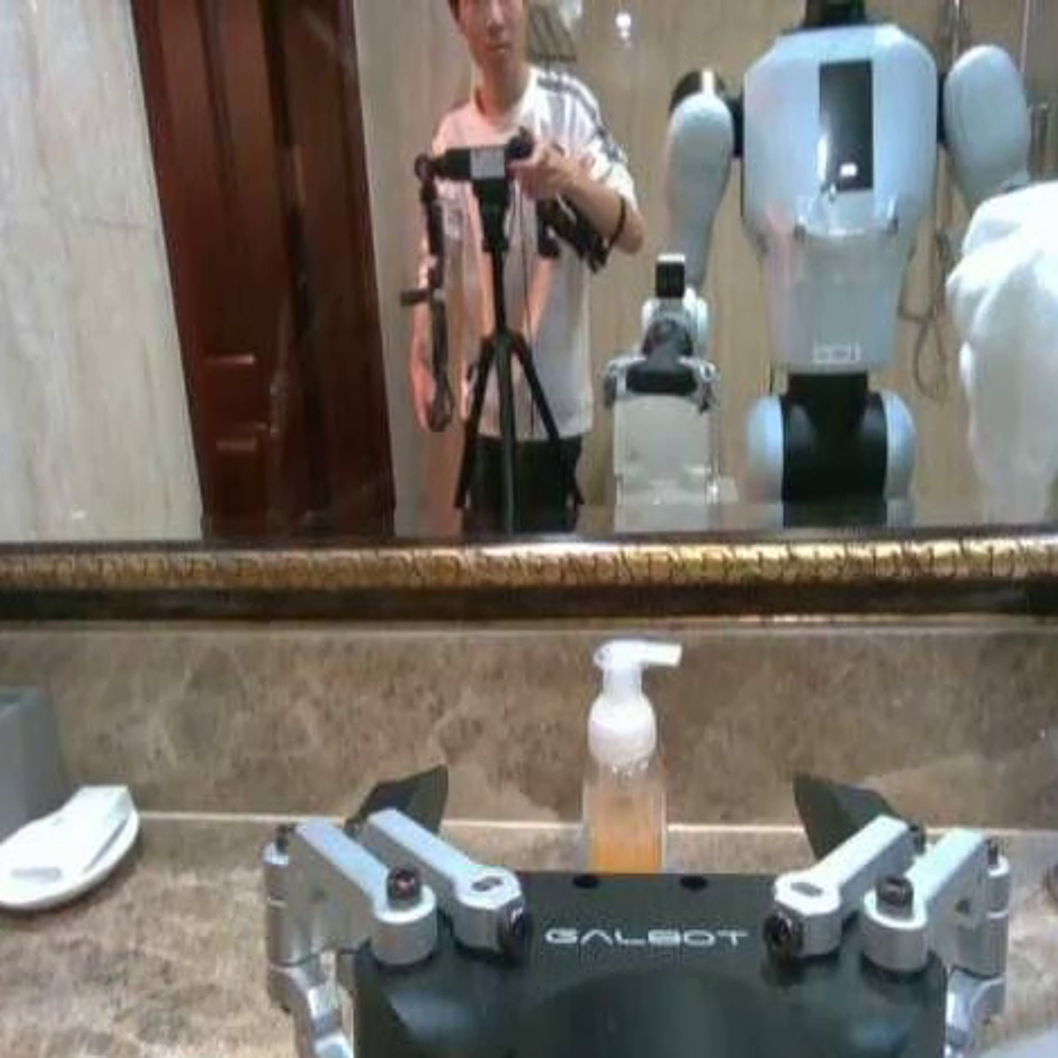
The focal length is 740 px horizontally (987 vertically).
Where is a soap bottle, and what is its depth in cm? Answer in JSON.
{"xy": [624, 793], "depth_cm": 43.2}
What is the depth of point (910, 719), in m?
0.526
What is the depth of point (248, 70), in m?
1.651
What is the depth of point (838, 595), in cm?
51.1
